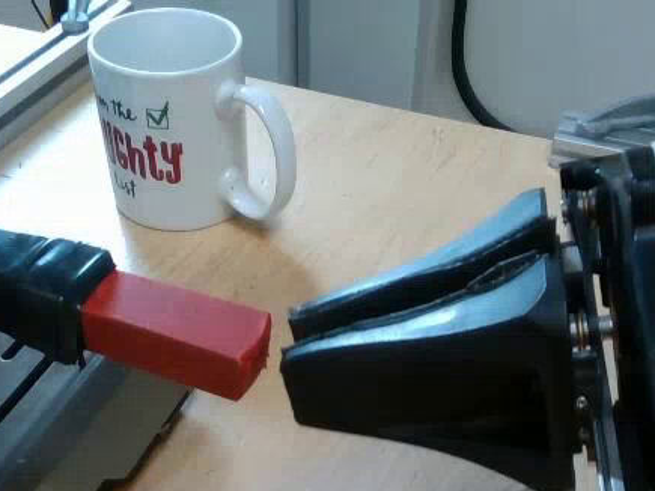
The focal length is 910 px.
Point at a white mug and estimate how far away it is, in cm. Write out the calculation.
Location: (173, 91)
Edges: (103, 132), (277, 102)
Apparent size = sqrt((277 - 103)**2 + (132 - 102)**2) = 177 px
Real size ~ 9.8 cm
Distance from the camera = focal length * real size / apparent size = 910 * 9.8 / 177 = 50.4 cm
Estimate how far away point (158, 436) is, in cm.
41.0
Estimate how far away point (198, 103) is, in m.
0.470
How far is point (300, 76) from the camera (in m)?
1.381
